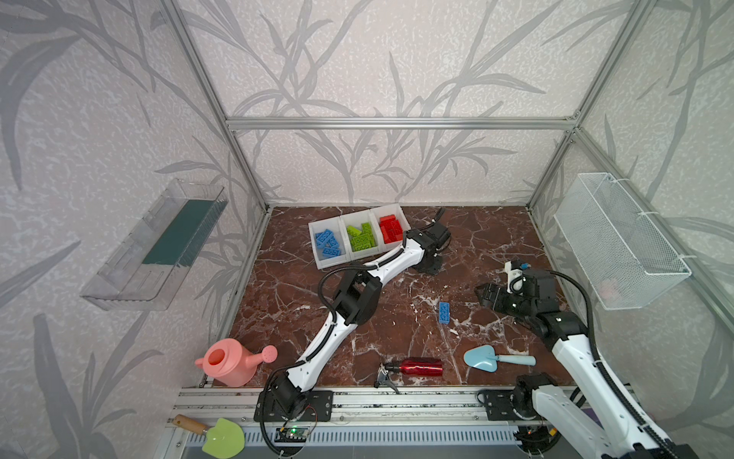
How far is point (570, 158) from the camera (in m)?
1.032
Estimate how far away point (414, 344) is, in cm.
85.8
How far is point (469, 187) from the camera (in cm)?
121.9
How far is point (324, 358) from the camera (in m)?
0.655
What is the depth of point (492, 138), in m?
1.038
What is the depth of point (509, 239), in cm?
111.8
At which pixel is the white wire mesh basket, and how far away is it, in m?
(616, 261), 0.802 m
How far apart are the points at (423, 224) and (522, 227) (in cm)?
40.6
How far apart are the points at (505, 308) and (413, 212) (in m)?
0.597
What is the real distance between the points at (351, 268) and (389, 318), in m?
0.341
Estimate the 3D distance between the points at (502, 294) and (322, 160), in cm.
79.6
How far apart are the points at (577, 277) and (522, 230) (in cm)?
49.4
